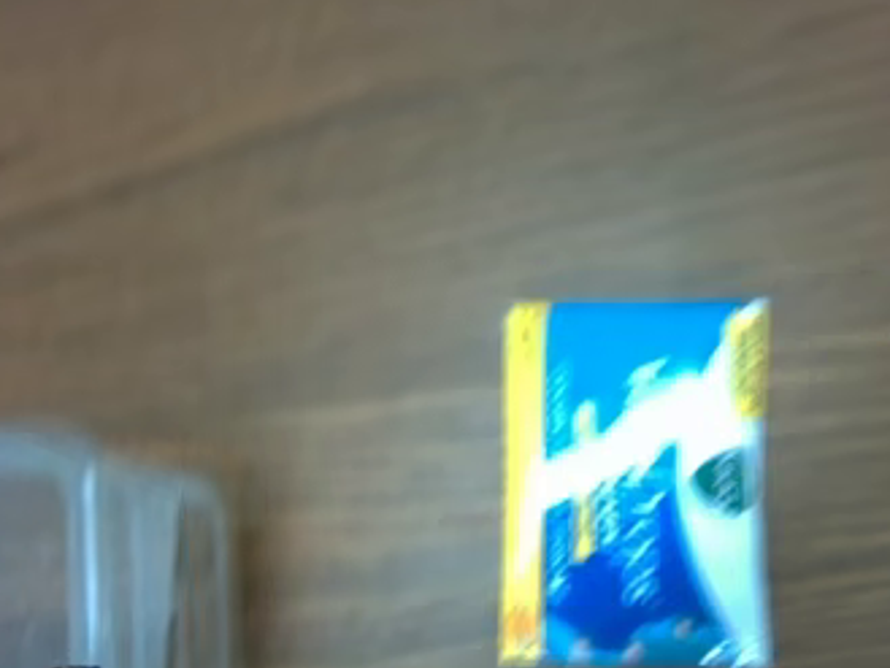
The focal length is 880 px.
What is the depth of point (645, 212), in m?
0.315
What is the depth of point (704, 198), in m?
0.313
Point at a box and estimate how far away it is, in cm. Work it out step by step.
Position in the image: (637, 374)
Edges: (635, 304), (635, 666)
Size in pixels = 666 - 304 = 362 px
Real size ≈ 11.3 cm
Depth = focal length * real size / size in pixels = 880 * 11.3 / 362 = 27.5 cm
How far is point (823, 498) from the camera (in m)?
0.297
